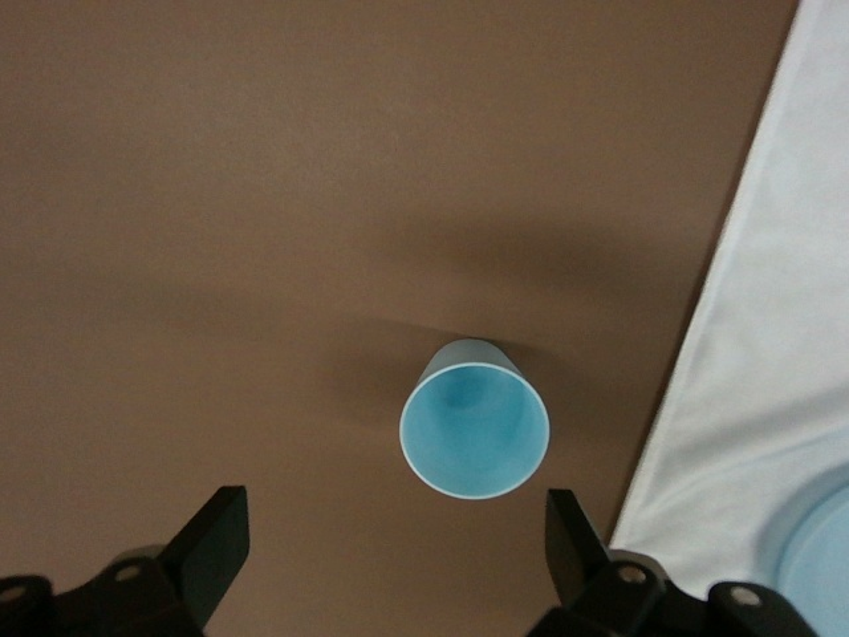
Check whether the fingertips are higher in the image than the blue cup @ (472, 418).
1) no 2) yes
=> 1
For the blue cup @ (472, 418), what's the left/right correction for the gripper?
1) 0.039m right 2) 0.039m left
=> 1
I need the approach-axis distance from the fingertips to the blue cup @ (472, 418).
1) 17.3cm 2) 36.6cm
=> 1
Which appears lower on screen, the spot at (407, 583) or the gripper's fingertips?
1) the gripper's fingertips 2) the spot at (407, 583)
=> 2
